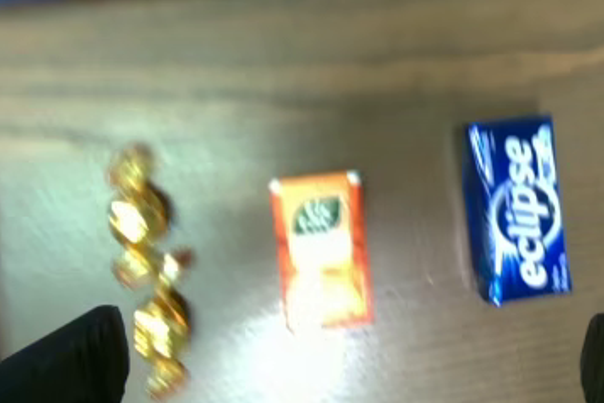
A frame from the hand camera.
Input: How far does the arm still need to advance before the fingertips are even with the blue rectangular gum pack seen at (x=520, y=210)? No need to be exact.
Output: 13 cm in the pointing direction.
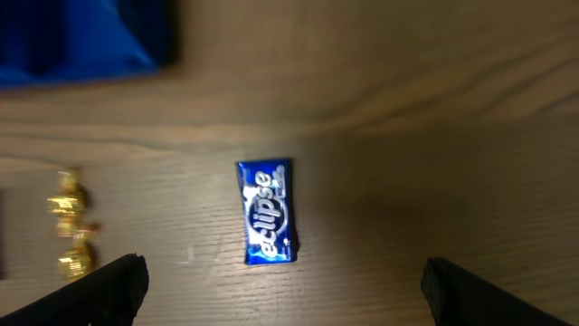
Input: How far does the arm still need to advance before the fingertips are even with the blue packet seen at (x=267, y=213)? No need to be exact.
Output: 10 cm in the pointing direction.
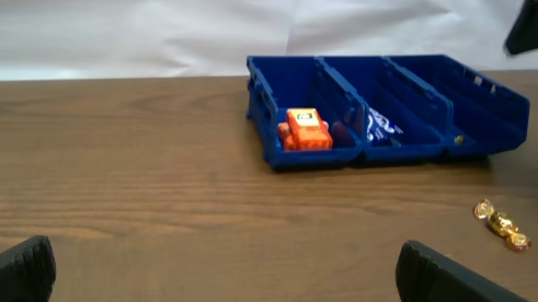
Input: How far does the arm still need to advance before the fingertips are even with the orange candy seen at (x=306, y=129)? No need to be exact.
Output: 29 cm in the pointing direction.
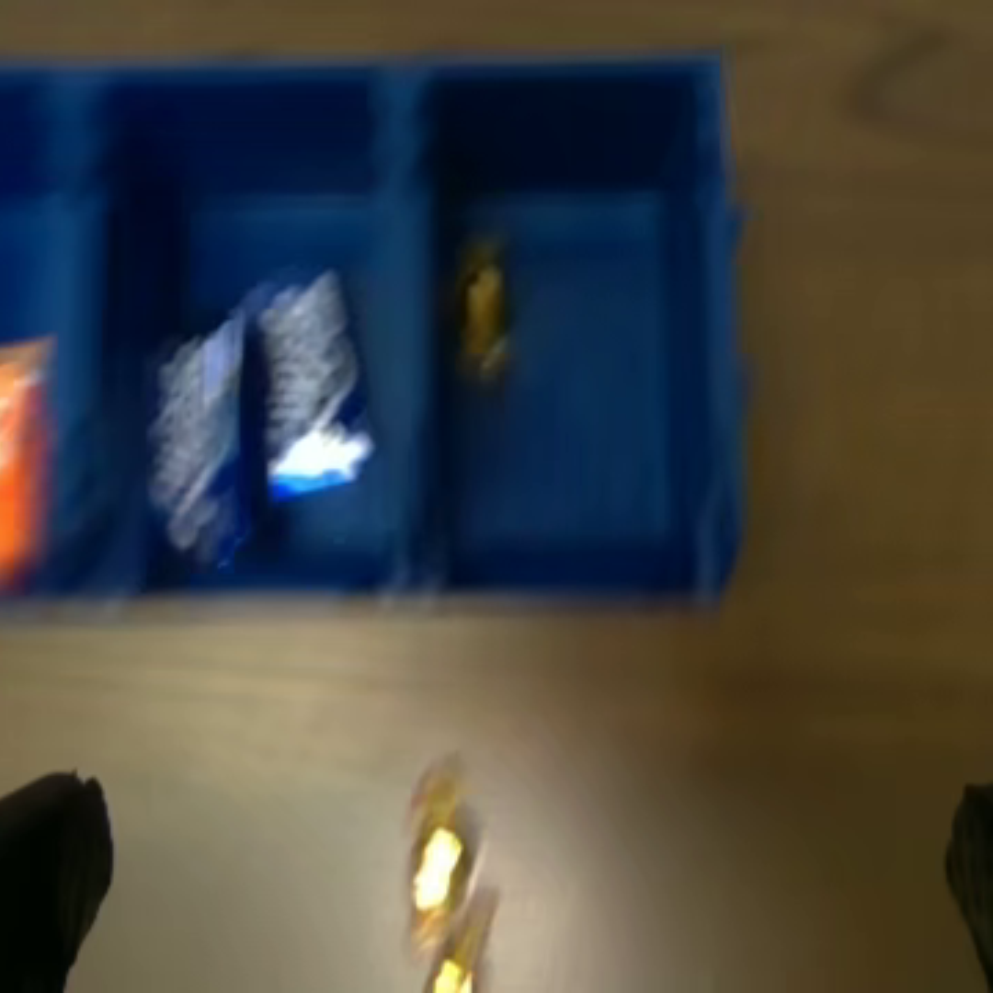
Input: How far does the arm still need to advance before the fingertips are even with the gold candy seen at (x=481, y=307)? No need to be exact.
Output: 26 cm in the pointing direction.
